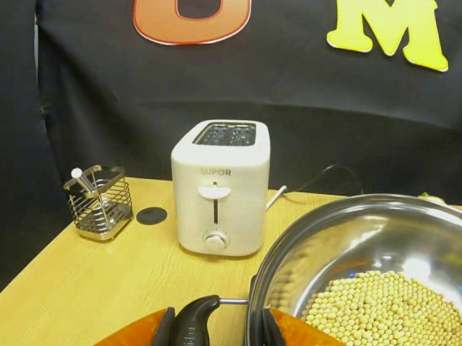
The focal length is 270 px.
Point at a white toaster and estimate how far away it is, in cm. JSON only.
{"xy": [223, 152], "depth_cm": 30.7}
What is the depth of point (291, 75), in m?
0.528
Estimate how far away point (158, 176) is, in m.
0.641
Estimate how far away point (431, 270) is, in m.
0.216
